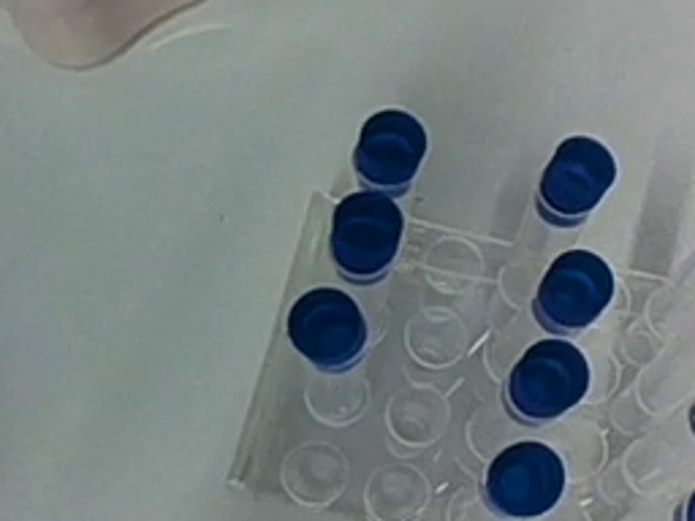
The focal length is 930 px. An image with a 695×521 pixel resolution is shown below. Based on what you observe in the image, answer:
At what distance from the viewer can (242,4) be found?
0.949 ft

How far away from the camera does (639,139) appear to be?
278 mm

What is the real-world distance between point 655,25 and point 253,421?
0.598 ft

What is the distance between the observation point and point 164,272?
254 millimetres

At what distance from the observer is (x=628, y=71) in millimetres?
287

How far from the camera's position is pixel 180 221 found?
10.26 inches

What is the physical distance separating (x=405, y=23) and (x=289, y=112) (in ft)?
0.164

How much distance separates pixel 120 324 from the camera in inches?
9.76

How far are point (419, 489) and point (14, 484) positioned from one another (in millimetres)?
104

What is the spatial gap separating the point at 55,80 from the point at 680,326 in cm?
20.1

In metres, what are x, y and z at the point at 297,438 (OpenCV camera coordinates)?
(-0.012, 0.046, 0.239)

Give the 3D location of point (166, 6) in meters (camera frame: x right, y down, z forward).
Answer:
(-0.055, -0.077, 0.273)

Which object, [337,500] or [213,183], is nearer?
[337,500]

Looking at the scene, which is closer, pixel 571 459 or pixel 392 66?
pixel 571 459

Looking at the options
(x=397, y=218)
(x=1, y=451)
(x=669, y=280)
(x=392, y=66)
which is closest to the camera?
(x=397, y=218)

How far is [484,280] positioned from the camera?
258 millimetres

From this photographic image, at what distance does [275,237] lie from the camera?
260 millimetres

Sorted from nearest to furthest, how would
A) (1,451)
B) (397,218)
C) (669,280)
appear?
(397,218)
(1,451)
(669,280)

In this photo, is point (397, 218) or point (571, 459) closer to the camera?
point (397, 218)

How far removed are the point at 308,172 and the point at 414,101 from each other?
0.040 meters

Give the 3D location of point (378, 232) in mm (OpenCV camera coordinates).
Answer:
(6, -5, 168)

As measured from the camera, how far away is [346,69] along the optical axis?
282mm

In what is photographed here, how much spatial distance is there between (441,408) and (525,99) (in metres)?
0.100
